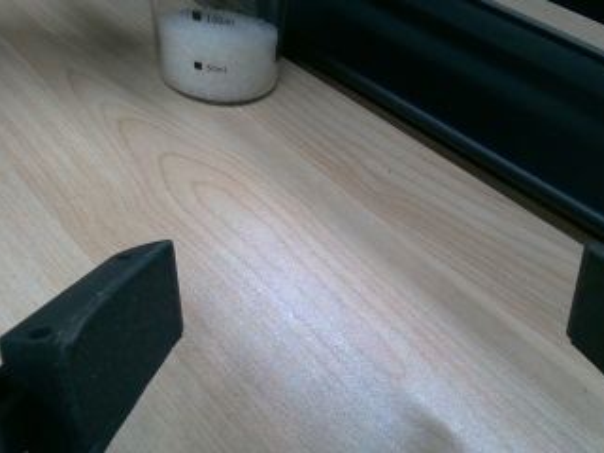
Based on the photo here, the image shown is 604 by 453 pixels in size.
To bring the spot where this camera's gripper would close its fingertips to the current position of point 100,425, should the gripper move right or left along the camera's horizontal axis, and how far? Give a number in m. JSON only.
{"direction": "left", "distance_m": 0.051}

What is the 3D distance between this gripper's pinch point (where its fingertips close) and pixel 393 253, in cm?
10.7

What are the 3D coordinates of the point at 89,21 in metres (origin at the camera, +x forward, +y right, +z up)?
(0.335, -0.165, 0.160)

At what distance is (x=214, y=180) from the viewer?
0.234 metres

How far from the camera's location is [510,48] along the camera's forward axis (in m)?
0.366

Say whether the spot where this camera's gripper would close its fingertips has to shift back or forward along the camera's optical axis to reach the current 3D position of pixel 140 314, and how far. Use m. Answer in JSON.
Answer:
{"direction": "back", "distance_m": 0.031}

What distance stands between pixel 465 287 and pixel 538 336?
41mm

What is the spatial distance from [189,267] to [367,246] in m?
0.089

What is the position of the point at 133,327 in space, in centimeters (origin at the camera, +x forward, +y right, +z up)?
(7.7, -3.0, -1.8)

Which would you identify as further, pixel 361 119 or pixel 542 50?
pixel 542 50

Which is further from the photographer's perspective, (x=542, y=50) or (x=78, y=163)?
(x=542, y=50)

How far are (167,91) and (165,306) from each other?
233mm

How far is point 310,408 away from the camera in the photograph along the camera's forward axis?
0.157 m

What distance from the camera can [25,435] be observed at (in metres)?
0.061

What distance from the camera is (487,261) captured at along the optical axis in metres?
0.216

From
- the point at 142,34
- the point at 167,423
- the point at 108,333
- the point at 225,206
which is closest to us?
the point at 108,333

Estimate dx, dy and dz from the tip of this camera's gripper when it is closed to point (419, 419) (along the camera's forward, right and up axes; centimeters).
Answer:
(4.7, 2.8, -7.0)

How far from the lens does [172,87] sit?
286mm

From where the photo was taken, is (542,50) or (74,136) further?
(542,50)

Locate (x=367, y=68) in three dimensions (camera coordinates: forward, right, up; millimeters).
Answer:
(307, 50, 119)

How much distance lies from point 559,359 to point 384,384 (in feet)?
0.288

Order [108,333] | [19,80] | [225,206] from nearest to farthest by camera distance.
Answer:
[108,333] < [225,206] < [19,80]

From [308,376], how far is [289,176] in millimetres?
119

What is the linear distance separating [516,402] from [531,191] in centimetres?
13.6

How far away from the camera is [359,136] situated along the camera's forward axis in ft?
0.912

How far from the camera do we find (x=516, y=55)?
35.7cm

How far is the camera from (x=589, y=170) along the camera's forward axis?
252mm
